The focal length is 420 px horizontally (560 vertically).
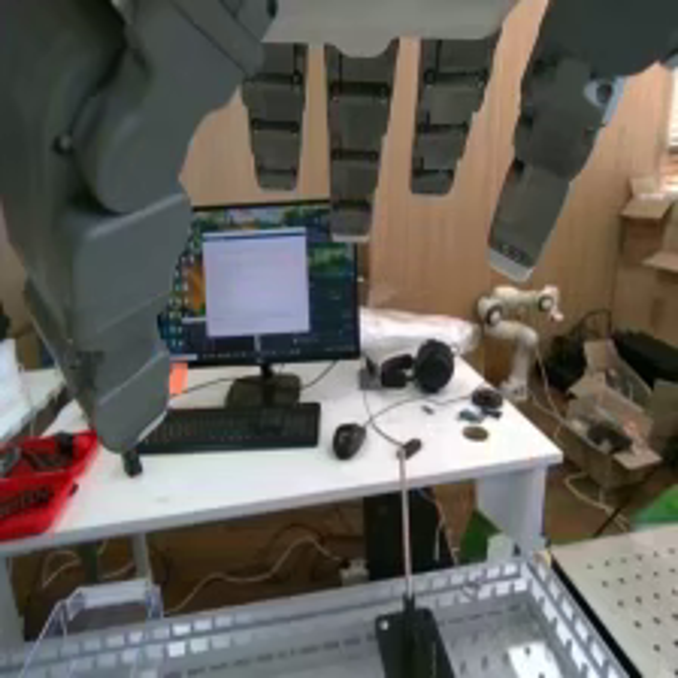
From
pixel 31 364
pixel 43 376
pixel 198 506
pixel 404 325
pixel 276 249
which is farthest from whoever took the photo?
pixel 31 364

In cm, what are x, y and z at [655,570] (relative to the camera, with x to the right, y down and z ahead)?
(41.1, 23.1, 54.2)

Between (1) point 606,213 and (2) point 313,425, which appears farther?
(1) point 606,213

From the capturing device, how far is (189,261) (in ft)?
3.643

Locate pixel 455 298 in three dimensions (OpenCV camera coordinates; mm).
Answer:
(778, -206, 2877)

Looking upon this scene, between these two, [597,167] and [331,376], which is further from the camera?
[597,167]

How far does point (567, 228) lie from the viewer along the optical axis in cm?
302.3

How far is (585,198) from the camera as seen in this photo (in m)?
3.010

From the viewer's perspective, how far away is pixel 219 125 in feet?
8.232

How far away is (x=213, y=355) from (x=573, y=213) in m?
2.865

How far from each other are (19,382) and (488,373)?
2747 millimetres

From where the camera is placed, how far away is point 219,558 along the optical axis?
1766mm

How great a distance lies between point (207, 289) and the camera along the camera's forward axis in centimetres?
111.7

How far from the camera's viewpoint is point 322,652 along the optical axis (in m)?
0.463

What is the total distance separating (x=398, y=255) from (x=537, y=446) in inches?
74.62

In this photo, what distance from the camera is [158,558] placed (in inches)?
69.53

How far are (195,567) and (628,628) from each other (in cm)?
164.2

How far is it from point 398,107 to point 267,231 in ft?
5.827

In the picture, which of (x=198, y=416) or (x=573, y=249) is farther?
(x=573, y=249)

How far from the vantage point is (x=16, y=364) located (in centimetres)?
123.5

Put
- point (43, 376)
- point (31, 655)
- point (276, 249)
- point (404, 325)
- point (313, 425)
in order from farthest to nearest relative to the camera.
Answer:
1. point (43, 376)
2. point (404, 325)
3. point (276, 249)
4. point (313, 425)
5. point (31, 655)

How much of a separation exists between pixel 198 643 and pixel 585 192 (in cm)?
335.5

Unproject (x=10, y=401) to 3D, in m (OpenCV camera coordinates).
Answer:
(-0.959, 0.138, 1.185)
